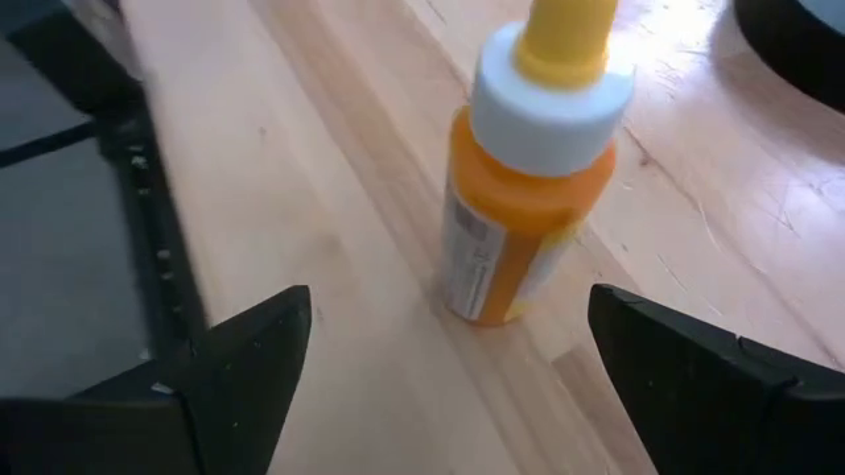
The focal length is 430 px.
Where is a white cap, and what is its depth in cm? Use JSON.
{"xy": [541, 126], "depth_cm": 6.9}
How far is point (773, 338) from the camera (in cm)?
14.4
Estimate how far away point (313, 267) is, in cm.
16.1
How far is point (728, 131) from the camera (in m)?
0.188
